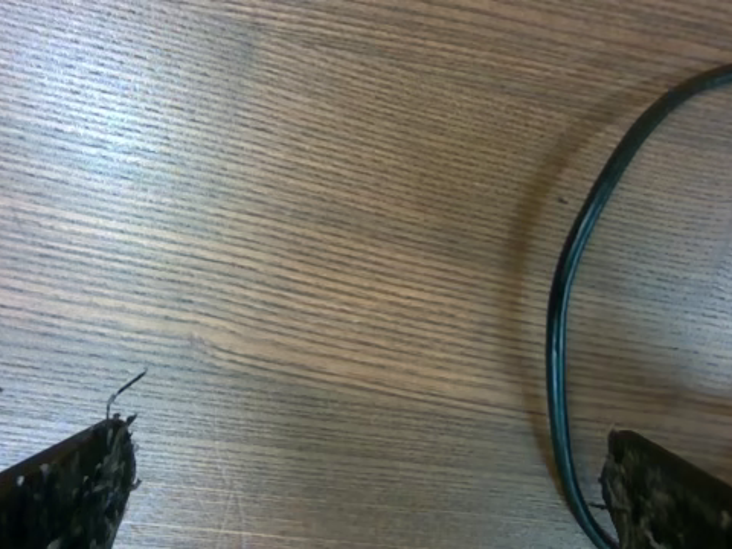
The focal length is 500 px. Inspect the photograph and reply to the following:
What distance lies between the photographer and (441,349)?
0.530 feet

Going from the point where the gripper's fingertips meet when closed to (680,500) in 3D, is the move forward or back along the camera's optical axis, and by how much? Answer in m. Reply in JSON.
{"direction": "back", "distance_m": 0.023}

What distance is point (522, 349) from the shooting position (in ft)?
0.536

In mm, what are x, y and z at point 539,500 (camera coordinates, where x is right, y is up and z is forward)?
(61, -80, 173)

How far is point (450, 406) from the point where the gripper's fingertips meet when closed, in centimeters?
7.5

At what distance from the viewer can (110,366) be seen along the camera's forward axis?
0.155 metres

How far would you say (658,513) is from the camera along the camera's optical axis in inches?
3.05

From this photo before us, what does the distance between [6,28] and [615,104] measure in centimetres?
18.0

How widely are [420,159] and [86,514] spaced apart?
12.0 centimetres

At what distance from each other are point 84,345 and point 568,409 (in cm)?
15.8

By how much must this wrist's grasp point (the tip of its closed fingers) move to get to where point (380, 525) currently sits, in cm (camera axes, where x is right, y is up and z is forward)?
(0.4, -5.2, 7.4)

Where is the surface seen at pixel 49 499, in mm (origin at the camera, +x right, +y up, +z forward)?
(-46, -32, 71)

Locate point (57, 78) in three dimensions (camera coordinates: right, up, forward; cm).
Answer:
(-8.8, 5.6, 14.1)

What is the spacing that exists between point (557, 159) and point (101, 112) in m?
0.138

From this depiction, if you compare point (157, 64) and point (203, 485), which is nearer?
point (157, 64)

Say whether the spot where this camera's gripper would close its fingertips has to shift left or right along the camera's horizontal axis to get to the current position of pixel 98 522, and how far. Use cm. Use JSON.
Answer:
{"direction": "left", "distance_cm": 4.7}

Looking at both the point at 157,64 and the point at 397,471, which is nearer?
the point at 157,64

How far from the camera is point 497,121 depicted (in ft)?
0.498

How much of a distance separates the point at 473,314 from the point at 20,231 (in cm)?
14.0

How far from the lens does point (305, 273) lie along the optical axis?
15.5 cm

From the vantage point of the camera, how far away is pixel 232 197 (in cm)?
15.0

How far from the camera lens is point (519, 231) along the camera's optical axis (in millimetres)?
157

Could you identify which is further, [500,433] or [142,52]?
[500,433]

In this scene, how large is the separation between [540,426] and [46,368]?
0.161 meters

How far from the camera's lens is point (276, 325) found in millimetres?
156
